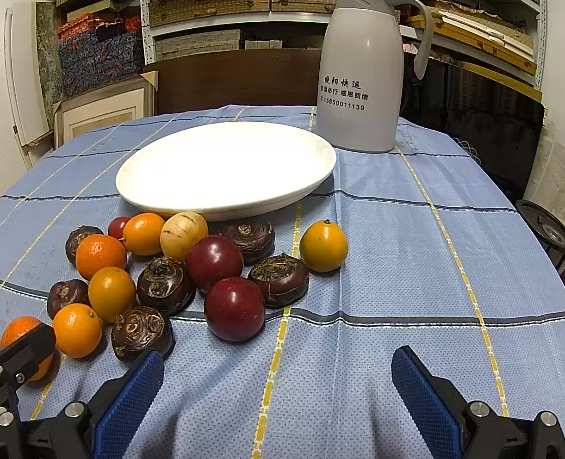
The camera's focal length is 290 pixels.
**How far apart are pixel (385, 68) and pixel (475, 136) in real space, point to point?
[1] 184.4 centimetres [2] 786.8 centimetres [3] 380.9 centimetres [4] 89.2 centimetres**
[1] 184.4 centimetres

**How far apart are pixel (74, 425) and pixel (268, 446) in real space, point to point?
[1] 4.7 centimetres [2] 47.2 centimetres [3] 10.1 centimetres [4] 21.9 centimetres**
[3] 10.1 centimetres

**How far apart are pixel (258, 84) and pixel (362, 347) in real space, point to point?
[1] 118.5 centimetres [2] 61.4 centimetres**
[1] 118.5 centimetres

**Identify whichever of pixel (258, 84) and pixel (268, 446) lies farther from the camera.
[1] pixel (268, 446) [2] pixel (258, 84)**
[2] pixel (258, 84)

